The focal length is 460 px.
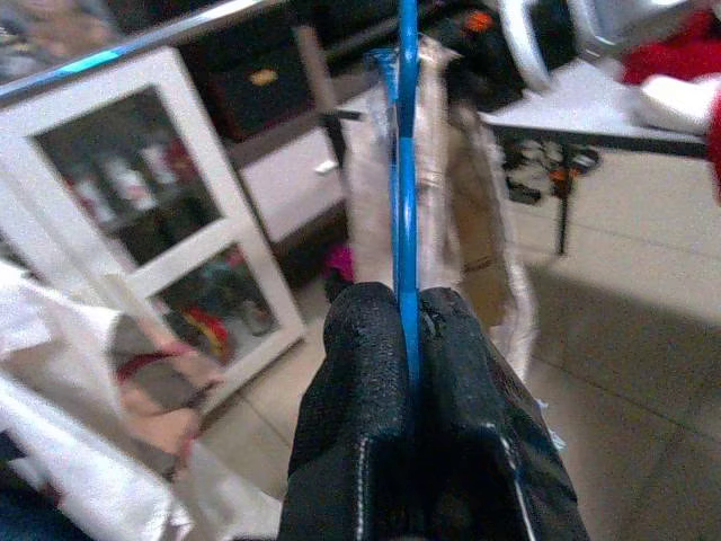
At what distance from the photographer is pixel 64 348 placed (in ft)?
1.32

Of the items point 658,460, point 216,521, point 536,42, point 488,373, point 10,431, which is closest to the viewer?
point 488,373

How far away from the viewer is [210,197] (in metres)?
0.98

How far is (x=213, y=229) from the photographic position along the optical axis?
0.99 m

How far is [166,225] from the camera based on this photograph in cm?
95.9

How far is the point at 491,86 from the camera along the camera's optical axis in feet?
0.91

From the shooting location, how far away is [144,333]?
41.2 cm

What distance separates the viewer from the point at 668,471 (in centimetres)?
86.7

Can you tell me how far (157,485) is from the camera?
1.427ft

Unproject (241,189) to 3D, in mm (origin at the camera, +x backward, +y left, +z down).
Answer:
(-1043, 285, -188)

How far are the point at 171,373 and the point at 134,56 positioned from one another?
2.141 ft

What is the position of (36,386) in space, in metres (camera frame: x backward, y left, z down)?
(-0.396, 0.289, 0.100)

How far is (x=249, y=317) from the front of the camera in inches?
47.58

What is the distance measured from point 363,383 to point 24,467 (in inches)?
17.56

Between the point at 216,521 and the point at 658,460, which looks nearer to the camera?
the point at 216,521

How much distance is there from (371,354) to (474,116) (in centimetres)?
24.5

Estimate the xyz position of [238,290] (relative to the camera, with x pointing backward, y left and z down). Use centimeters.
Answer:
(-114.4, 32.0, 4.6)

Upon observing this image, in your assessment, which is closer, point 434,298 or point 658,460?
point 434,298

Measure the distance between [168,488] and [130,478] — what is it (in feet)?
0.14

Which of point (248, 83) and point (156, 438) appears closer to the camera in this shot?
point (156, 438)

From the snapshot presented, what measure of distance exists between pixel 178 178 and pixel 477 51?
0.83 metres

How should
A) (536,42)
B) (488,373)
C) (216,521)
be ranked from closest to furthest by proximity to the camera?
(488,373), (536,42), (216,521)

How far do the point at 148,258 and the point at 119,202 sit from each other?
0.13 metres
